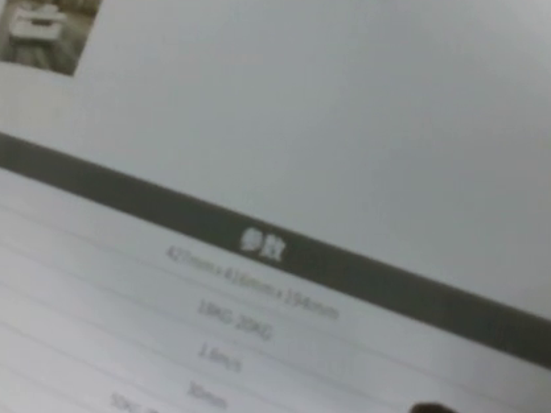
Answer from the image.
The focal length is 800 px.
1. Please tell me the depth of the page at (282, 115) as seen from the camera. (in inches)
6.4 inches.
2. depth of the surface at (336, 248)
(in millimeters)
151 millimeters.
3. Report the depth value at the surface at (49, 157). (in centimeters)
18.0 centimeters.
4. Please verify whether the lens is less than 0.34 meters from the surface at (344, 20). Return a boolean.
True
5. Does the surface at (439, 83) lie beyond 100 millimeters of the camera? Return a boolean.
True
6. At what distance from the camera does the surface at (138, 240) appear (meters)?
0.165 meters.
